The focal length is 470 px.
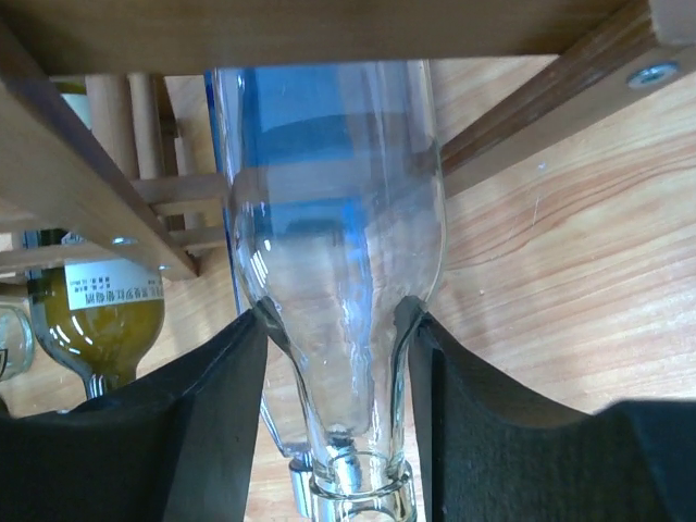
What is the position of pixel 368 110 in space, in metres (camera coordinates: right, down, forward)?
(0.005, -0.037, 0.115)

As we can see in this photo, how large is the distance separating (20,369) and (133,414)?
0.545 m

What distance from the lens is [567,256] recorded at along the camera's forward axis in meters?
0.230

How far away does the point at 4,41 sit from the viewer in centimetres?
5.7

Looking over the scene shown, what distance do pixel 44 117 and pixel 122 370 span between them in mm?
249

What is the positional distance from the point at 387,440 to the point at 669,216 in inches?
6.65

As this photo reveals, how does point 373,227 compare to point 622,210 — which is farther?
point 622,210

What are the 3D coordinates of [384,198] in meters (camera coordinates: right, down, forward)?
(0.009, -0.016, 0.118)

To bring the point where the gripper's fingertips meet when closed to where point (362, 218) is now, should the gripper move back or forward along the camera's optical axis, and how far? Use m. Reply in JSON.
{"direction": "back", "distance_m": 0.032}

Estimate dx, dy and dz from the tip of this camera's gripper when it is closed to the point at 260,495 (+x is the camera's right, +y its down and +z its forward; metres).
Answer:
(-0.061, 0.152, 0.192)

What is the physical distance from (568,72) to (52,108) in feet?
0.285

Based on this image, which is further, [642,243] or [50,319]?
[50,319]

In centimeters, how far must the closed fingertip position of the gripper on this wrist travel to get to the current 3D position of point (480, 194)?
13.8

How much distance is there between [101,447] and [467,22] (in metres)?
0.074

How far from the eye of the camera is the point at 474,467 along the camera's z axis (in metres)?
0.065

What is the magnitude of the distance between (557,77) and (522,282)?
0.555 feet

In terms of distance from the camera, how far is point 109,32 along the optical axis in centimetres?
6.1

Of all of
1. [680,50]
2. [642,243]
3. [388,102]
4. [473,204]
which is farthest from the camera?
[473,204]

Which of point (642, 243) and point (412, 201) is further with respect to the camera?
point (642, 243)

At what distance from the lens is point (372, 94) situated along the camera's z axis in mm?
115

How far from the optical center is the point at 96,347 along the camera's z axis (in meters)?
0.271

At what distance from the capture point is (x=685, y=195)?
0.669 ft

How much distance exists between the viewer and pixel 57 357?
0.922ft

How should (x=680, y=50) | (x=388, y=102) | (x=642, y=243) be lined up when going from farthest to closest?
(x=642, y=243)
(x=388, y=102)
(x=680, y=50)

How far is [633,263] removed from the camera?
215mm

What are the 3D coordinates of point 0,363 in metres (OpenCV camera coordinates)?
(-0.351, 0.104, 0.476)

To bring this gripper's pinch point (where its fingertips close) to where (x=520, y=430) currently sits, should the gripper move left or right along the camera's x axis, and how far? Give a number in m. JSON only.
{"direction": "right", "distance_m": 0.021}
